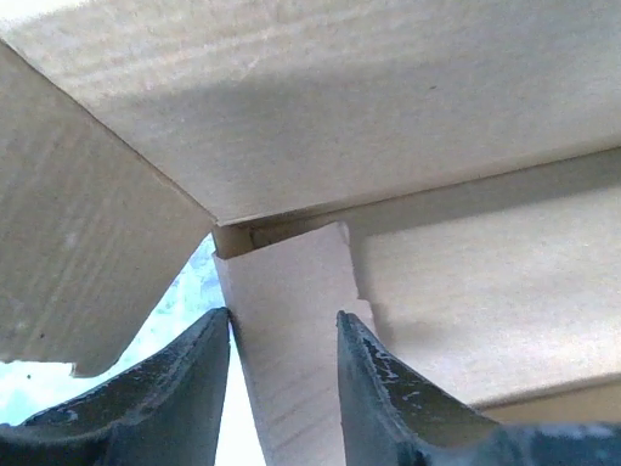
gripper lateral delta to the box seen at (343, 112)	1.3 cm to the right
